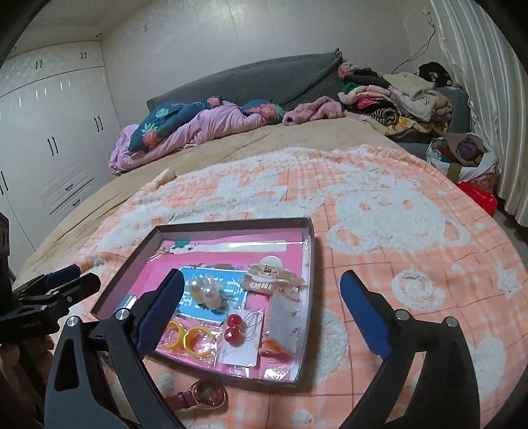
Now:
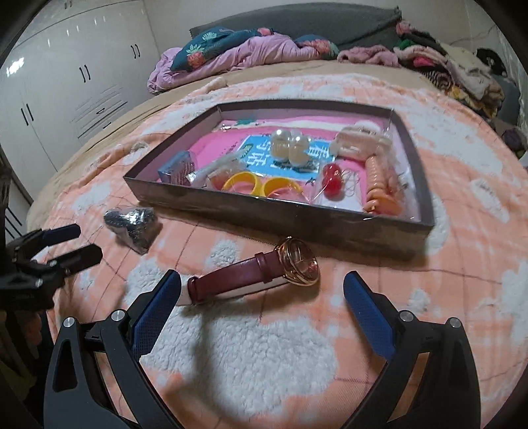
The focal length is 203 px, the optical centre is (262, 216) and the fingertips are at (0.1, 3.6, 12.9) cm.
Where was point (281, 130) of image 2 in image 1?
[197, 280]
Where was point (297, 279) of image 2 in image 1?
[205, 406]
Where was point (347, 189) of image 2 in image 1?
[246, 335]
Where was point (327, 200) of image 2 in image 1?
[230, 346]
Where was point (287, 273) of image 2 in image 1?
[198, 404]
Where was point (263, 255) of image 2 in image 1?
[182, 394]
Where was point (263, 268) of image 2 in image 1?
[182, 401]
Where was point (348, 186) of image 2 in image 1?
[248, 332]
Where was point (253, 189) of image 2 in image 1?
[178, 338]
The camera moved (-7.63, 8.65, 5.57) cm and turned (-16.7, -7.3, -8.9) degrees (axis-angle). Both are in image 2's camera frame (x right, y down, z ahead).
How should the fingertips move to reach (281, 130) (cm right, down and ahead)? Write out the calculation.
Same point in image 1: (197, 280)
Lens distortion: too large to triangulate
Estimated depth: about 19.6 cm
Right of the camera: about 2.0 cm
Down from the camera: about -8.9 cm
Offset = (right, down, depth) - fingertips = (2.0, -8.9, 19.6) - (0.1, 3.6, 12.9) = (1.9, -12.5, 6.7) cm
Would the fingertips close on that exact spot? no
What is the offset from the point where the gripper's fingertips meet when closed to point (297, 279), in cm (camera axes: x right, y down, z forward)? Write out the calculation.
Same point in image 1: (205, 406)
Lens distortion: too large to triangulate
Estimated depth: about 11.1 cm
Right of the camera: about 2.0 cm
Down from the camera: about 3.6 cm
Offset = (right, down, depth) - fingertips = (2.0, 3.6, 11.1) - (0.1, 3.6, 12.9) = (1.9, 0.0, -1.8) cm
Would the fingertips close on that exact spot? yes
